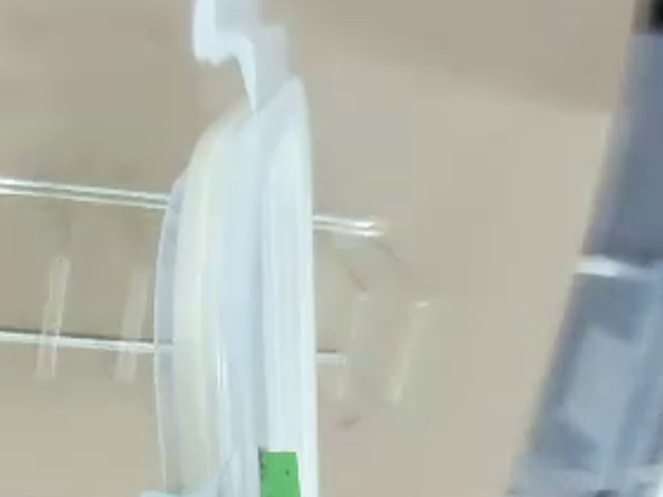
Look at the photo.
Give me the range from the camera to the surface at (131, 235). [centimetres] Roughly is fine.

48 cm

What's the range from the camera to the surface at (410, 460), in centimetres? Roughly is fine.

59 cm

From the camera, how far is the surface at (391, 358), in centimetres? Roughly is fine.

56 cm

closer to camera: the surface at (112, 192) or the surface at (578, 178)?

The surface at (112, 192)

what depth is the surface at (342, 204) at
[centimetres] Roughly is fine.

52 cm

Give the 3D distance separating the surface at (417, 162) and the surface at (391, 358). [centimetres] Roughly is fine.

13 cm

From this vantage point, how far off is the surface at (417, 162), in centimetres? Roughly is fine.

52 cm

